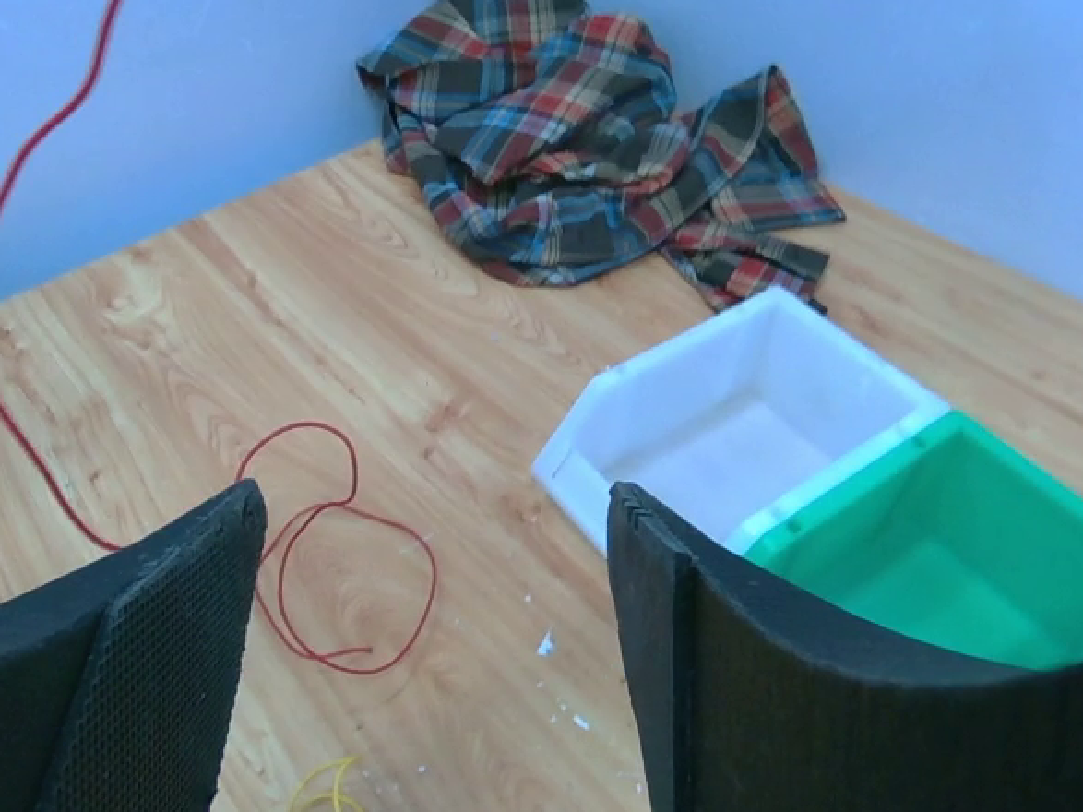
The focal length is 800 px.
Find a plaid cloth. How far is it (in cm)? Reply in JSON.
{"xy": [576, 179], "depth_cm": 65.1}
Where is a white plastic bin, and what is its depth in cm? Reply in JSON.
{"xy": [755, 406], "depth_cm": 51.1}
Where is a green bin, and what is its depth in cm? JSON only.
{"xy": [951, 545], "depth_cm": 42.8}
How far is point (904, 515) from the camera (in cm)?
43.3
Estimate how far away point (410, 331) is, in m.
0.574
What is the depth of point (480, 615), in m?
0.421
